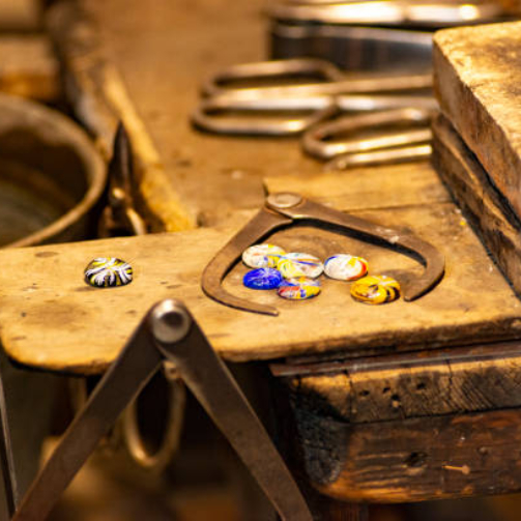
**Question:** How far away does the rusty metal tong located at (325, 215) sit from the point where this was shot (millimetres)?
**Answer:** Roughly 809 mm from the viewpoint.

**Question:** What is the true length of the pile of glass beads located at (309, 272), not its size in pixels (millimetres)?
**Answer:** 75 mm or so.

**Question:** depth check: the pile of glass beads located at (309, 272) vs the pair of scissors located at (318, 106), which is farther
**Answer:** The pair of scissors, it's more distant.

